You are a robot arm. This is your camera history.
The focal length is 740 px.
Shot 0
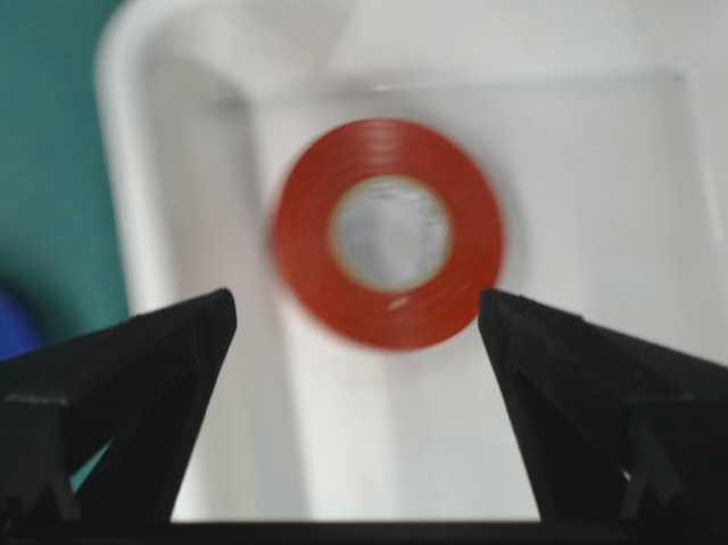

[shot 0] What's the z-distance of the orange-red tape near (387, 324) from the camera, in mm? Its depth is about 227 millimeters.
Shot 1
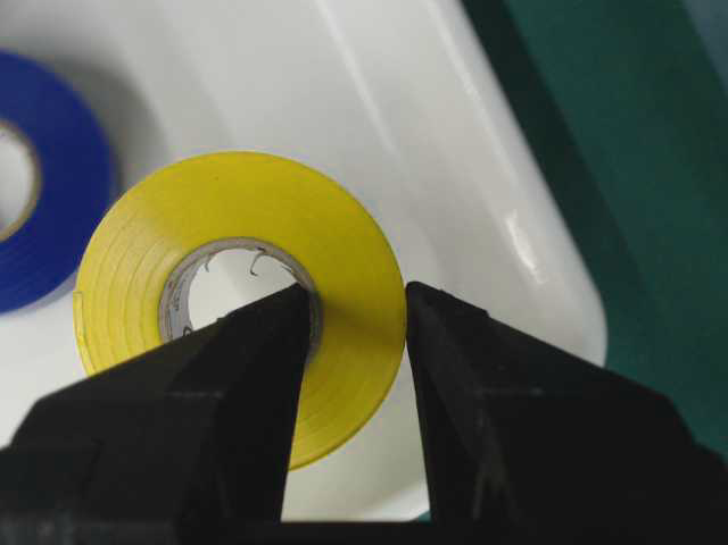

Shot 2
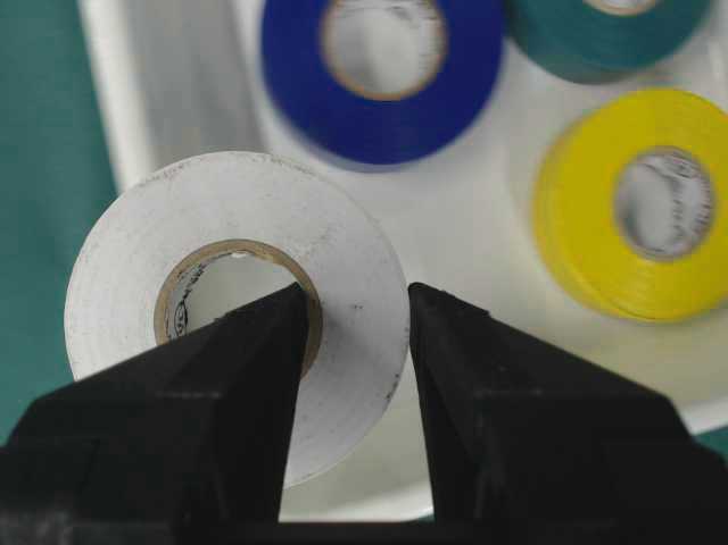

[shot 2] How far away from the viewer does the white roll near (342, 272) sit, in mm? Its depth is about 158 millimeters.
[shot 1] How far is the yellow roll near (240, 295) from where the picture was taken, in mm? 228 millimeters or so.
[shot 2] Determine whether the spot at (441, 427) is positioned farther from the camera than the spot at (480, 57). No.
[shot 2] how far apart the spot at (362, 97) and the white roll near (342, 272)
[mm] My estimate is 81 millimeters.
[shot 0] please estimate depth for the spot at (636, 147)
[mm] Close to 260 millimeters.
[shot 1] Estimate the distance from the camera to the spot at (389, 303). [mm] 151 millimeters or so.
